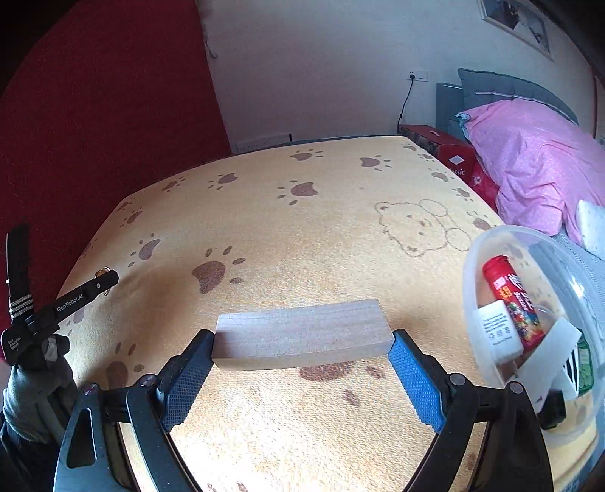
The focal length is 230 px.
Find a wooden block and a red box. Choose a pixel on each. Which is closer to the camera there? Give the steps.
Wooden block: pixel (328, 333), depth ≈ 11.0 cm
Red box: pixel (456, 154), depth ≈ 97.0 cm
Compare the depths: 11.0 < 97.0
Answer: wooden block
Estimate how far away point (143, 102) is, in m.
0.540
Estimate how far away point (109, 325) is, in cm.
20.2
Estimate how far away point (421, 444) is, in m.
0.104
